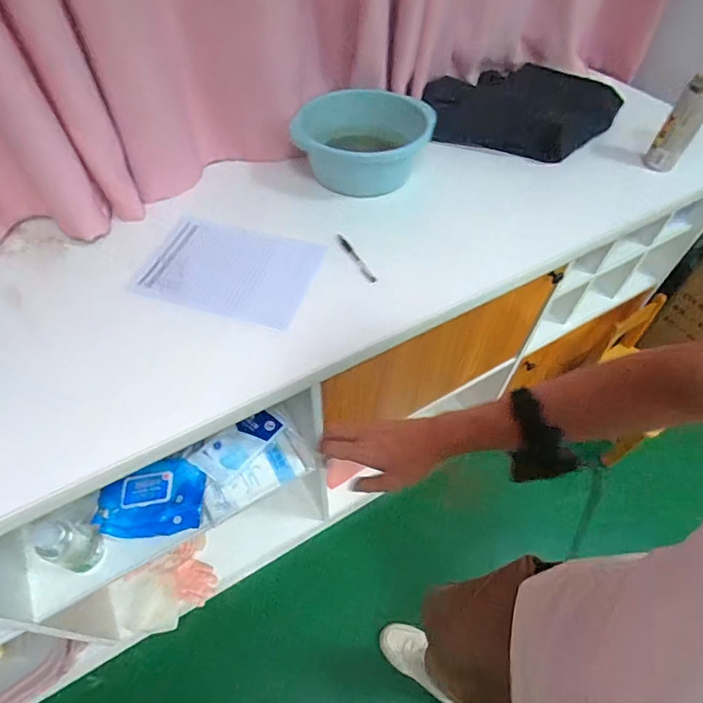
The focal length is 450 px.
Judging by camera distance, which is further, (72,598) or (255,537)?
(255,537)

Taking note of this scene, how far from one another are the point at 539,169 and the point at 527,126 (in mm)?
225

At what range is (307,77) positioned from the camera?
42.79 inches

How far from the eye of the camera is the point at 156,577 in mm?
1222

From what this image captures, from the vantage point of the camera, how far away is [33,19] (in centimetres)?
62.0

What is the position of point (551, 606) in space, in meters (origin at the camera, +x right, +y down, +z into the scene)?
(0.207, 0.263, 0.459)

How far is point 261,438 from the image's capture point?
0.98 meters

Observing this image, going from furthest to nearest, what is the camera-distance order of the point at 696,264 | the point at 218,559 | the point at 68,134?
the point at 696,264, the point at 218,559, the point at 68,134

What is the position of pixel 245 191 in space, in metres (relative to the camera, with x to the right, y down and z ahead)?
(-0.241, -0.363, 1.013)

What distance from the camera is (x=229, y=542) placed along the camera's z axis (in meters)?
1.30

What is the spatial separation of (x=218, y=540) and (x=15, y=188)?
1.00m

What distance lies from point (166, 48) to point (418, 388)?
979mm

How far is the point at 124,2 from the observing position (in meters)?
0.75

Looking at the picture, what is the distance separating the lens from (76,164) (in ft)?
2.50

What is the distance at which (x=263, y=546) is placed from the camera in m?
1.33

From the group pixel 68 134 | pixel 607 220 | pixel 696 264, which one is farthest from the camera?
pixel 696 264

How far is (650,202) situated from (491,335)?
520 millimetres

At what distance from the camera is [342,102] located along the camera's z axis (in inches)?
39.08

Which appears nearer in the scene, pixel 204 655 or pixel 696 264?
pixel 204 655

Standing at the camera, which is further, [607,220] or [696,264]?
[696,264]

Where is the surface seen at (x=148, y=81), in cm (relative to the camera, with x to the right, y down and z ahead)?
(-38.4, -51.2, 84.3)

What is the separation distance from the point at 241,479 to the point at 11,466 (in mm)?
401

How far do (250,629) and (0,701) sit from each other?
57.7cm
